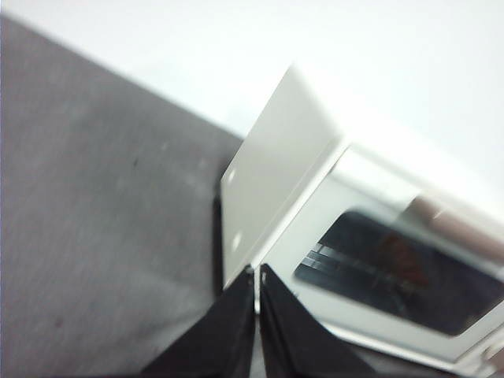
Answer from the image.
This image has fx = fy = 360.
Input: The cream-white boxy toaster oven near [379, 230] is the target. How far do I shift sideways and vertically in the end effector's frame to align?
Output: Go 10.0 centimetres to the right and 6.4 centimetres down.
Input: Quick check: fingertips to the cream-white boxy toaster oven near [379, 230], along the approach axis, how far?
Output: About 15.1 centimetres along the axis.
